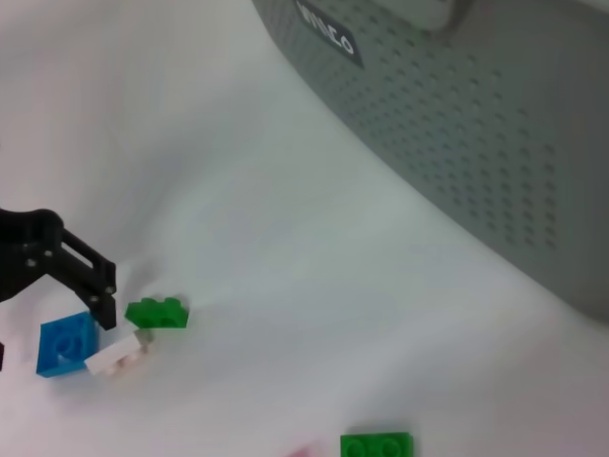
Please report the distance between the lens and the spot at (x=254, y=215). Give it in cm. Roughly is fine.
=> 37
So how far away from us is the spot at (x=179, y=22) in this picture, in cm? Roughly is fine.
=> 49
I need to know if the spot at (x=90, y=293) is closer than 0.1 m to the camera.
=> no
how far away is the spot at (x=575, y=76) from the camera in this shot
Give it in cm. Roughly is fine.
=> 16
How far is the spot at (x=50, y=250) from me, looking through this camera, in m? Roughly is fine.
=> 0.30
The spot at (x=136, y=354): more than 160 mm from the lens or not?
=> yes
